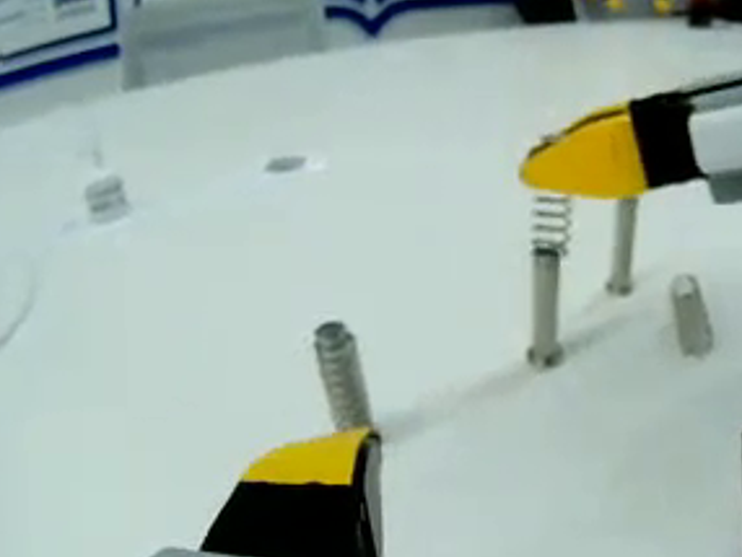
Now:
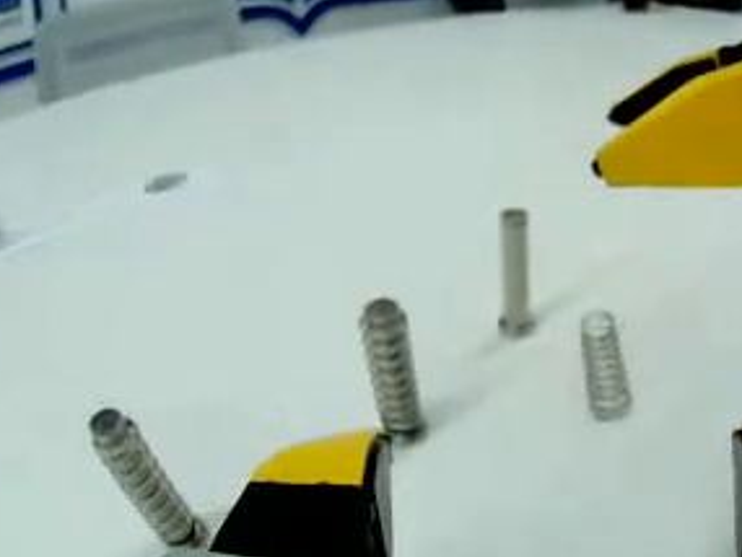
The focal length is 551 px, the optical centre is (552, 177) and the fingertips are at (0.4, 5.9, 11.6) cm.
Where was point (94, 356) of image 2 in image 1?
[215, 326]
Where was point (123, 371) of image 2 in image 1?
[241, 342]
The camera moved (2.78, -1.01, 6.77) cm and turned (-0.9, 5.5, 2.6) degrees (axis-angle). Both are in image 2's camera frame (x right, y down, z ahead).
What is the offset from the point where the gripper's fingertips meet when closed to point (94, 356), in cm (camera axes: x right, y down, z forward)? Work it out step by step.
In image 1: (215, 326)
Lens distortion: too large to triangulate
Estimated depth ~ 18.6 cm
Right of the camera ~ -22.0 cm
Down from the camera ~ 8.6 cm
From the fingertips = (right, down, depth) - fingertips = (-22.0, 8.6, 18.6) - (0.4, 5.9, 11.6) = (-22.4, 2.7, 7.0) cm
Between the fingers? no
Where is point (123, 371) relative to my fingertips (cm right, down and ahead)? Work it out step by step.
In image 1: (241, 342)
Lens distortion: too large to triangulate
Estimated depth ~ 18.3 cm
Right of the camera ~ -19.6 cm
Down from the camera ~ 8.9 cm
From the fingertips = (right, down, depth) - fingertips = (-19.6, 8.9, 18.3) - (0.4, 5.9, 11.6) = (-20.0, 3.0, 6.7) cm
Between the fingers? no
